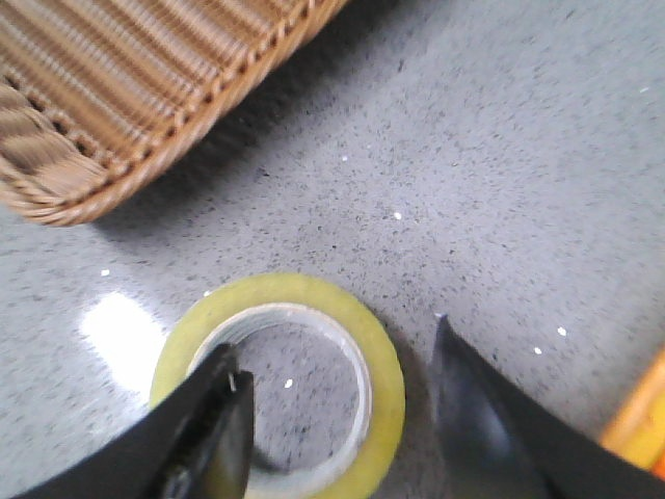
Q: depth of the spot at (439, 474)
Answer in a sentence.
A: From the lens, the spot at (439, 474) is about 25.8 cm away.
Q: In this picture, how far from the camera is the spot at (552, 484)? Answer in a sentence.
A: The range from the camera to the spot at (552, 484) is 6.2 cm.
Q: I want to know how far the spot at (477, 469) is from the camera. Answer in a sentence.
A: From where the picture was taken, the spot at (477, 469) is about 8.8 cm away.
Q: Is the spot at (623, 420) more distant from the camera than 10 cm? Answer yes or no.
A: Yes
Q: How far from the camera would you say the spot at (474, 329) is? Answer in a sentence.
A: The spot at (474, 329) is at a depth of 27.8 cm.
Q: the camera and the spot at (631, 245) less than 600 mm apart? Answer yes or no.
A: Yes
